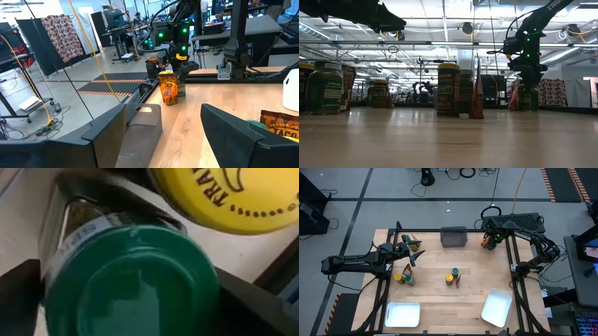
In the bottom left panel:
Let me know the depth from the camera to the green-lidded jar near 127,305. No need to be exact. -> 8 centimetres
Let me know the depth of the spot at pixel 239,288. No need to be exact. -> 9 centimetres
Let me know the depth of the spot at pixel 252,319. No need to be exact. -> 8 centimetres
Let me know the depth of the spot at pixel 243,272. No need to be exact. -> 22 centimetres
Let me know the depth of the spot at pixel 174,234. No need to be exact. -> 8 centimetres
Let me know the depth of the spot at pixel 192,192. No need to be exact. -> 8 centimetres
